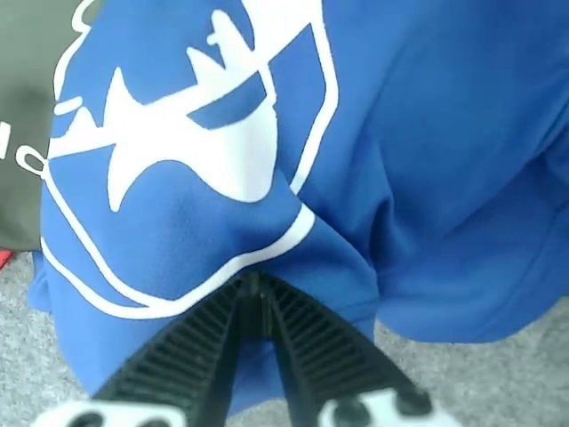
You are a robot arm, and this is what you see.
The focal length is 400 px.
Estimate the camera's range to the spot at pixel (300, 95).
123 mm

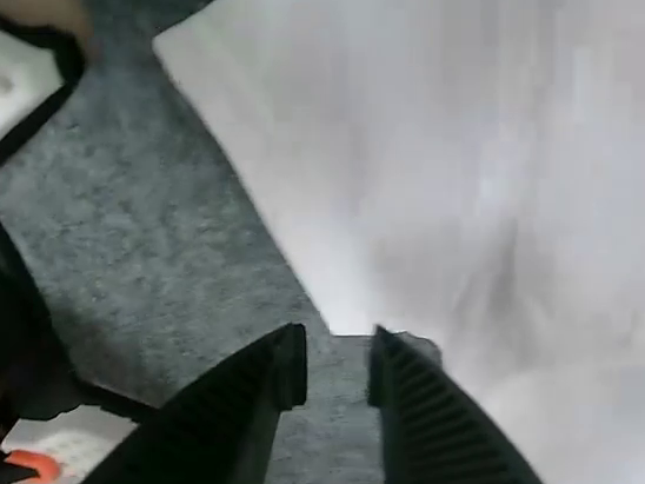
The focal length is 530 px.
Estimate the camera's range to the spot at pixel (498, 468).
84 mm

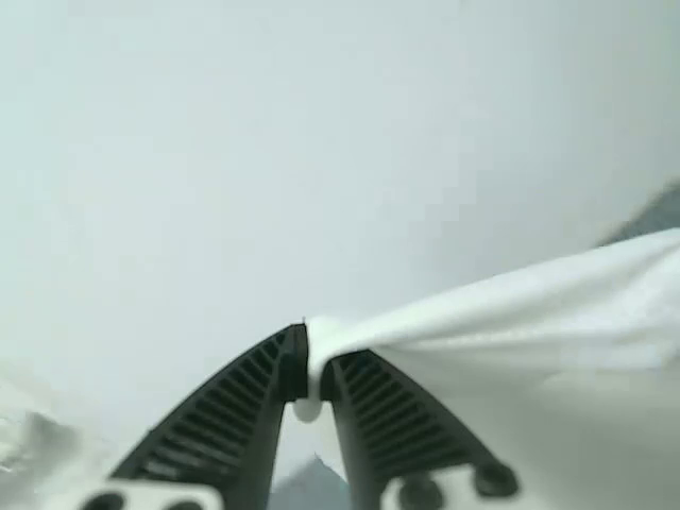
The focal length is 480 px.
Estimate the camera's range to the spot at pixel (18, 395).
470 mm

